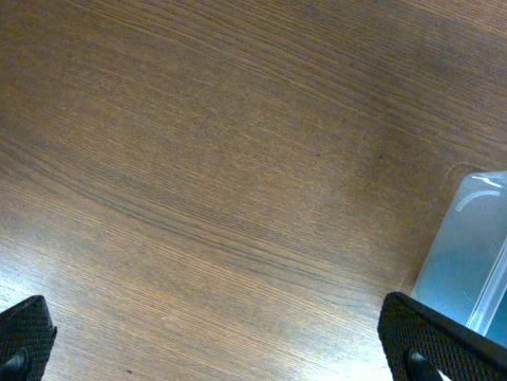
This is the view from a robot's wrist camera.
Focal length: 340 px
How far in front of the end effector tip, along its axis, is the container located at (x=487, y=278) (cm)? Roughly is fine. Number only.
9
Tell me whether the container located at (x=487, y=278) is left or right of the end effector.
right
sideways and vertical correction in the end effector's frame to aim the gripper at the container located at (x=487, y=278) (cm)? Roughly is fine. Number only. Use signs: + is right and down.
(16, 7)
